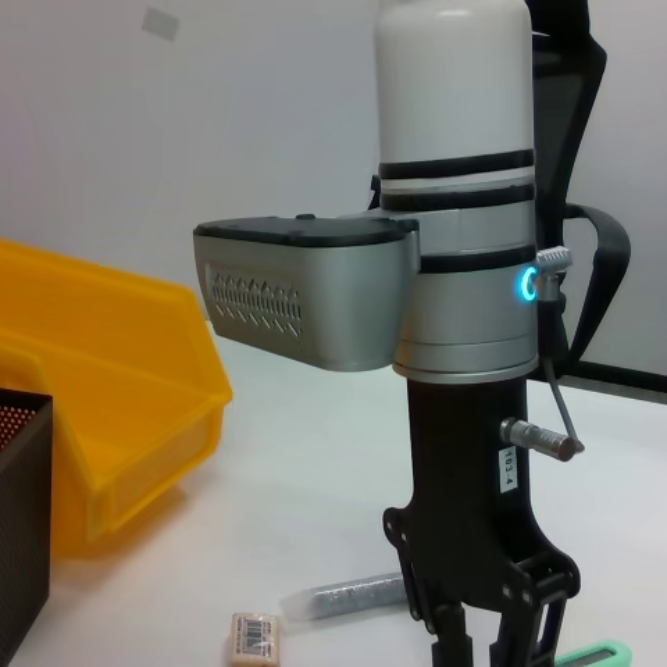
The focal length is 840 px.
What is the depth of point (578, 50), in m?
1.968
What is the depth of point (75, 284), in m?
0.532
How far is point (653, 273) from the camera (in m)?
2.552
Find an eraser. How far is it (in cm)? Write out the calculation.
Position in the image: (256, 632)
Opposite edges: (231, 640), (278, 640)
Span in the image = 278 - 231 = 47 px
Real span ≈ 2.1 cm
Depth = focal length · real span / span in the image = 840 · 2.1 / 47 = 37.5 cm
